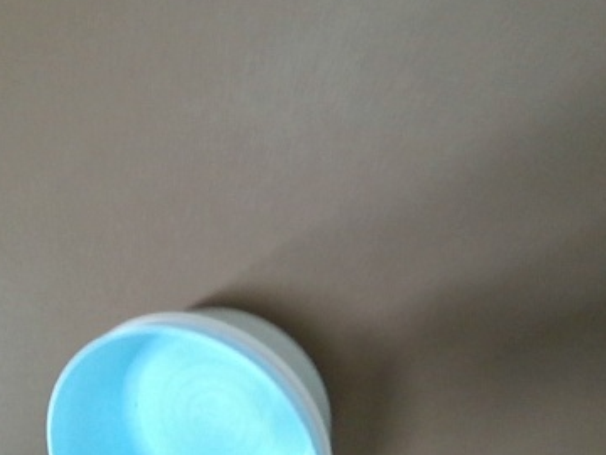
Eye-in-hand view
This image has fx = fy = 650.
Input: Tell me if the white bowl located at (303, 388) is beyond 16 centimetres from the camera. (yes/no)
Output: yes
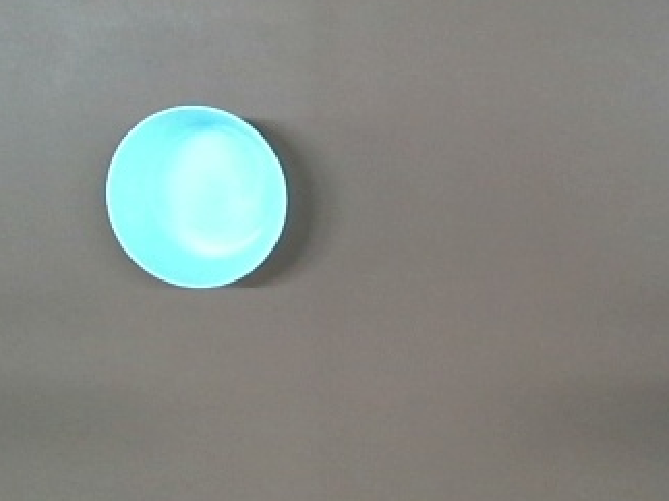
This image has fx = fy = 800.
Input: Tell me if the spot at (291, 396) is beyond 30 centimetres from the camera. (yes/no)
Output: yes
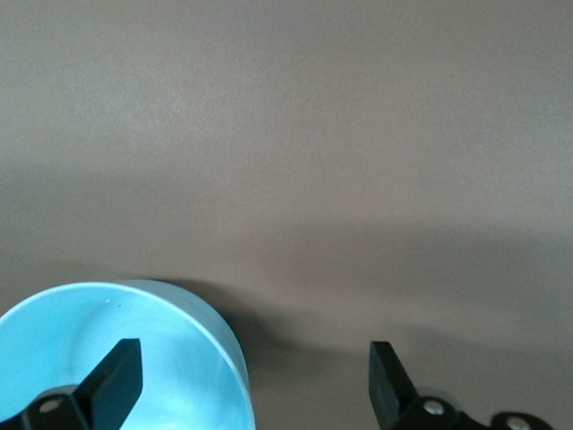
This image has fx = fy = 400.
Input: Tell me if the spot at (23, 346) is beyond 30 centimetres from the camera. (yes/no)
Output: no
